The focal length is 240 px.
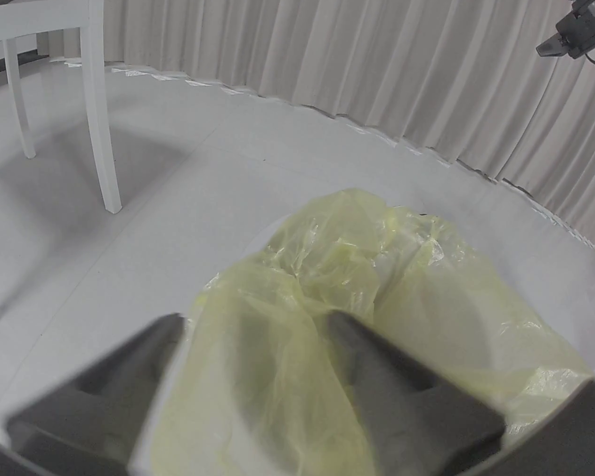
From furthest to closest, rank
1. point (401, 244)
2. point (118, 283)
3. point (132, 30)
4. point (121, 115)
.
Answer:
point (132, 30) → point (121, 115) → point (118, 283) → point (401, 244)

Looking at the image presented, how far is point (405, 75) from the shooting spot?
104.2cm

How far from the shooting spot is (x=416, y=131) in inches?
48.98

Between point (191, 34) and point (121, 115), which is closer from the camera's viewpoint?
point (121, 115)

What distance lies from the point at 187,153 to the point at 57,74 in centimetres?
122.2

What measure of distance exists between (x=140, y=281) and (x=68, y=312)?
128 mm

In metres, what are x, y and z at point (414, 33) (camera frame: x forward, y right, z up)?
(0.888, 0.627, 0.935)

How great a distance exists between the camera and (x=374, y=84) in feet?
3.52

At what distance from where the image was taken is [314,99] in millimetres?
1179

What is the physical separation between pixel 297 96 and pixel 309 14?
1.379 ft

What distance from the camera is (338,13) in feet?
2.84

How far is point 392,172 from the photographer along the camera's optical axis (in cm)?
94.9

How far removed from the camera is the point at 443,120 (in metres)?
1.18

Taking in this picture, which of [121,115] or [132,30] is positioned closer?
[121,115]

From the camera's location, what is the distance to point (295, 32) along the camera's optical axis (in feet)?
3.07

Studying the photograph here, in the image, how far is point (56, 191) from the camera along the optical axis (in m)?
0.37

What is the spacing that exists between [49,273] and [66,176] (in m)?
0.28

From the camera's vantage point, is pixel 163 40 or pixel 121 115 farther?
pixel 163 40

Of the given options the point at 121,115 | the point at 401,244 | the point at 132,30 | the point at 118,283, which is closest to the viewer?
the point at 401,244

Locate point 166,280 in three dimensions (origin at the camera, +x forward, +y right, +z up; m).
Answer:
(0.373, -0.216, -0.079)

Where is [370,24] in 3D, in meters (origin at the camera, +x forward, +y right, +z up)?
(0.872, 0.400, 0.969)

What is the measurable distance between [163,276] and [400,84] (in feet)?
4.41

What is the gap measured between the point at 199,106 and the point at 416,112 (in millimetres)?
1124
